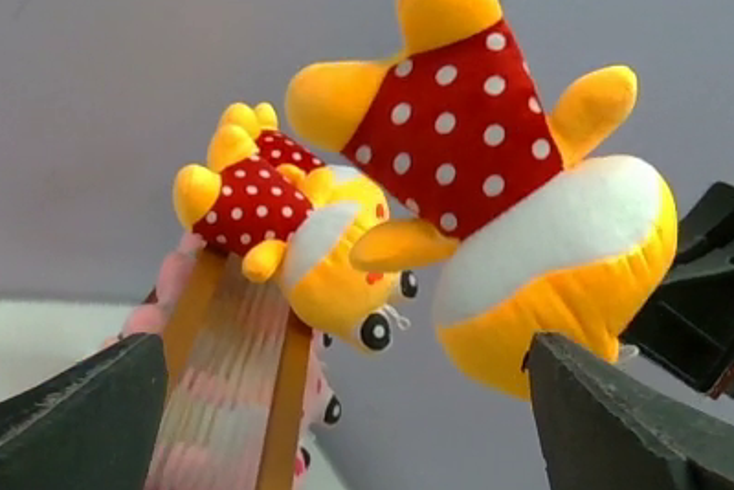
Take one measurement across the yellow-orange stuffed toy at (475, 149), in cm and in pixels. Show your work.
Physical size ≈ 14.0 cm
Edges: (386, 61), (637, 311)
Apparent size = √((637 − 386)² + (311 − 61)²) = 354 px
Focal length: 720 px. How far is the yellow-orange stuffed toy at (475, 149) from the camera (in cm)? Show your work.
Distance = focal length × physical size ÷ apparent size = 720 × 14.0 ÷ 354 = 28.5 cm
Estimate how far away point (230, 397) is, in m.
0.452
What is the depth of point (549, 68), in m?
0.885
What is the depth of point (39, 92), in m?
0.635
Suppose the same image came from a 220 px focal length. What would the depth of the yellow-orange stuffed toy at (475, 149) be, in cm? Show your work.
Distance = focal length × physical size ÷ apparent size = 220 × 14.0 ÷ 354 = 8.7 cm
